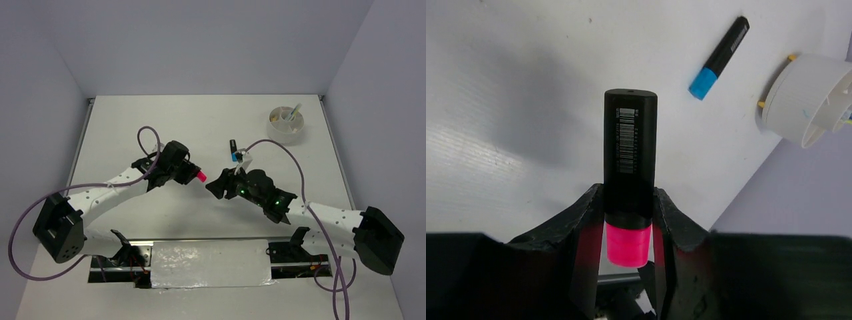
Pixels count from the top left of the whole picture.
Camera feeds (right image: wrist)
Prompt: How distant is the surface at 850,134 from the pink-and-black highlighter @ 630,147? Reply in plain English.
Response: 73.5 centimetres

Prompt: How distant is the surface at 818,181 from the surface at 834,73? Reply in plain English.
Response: 34.8 centimetres

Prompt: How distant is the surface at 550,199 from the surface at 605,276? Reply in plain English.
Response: 24.5 centimetres

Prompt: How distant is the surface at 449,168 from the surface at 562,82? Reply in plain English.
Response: 10.9 centimetres

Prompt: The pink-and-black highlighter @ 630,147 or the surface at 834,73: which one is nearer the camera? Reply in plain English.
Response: Should be the pink-and-black highlighter @ 630,147.

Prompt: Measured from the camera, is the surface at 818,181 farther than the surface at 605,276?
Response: Yep

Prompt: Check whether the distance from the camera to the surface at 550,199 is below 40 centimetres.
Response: Yep

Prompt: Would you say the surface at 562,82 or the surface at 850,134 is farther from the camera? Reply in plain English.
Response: That would be the surface at 850,134.

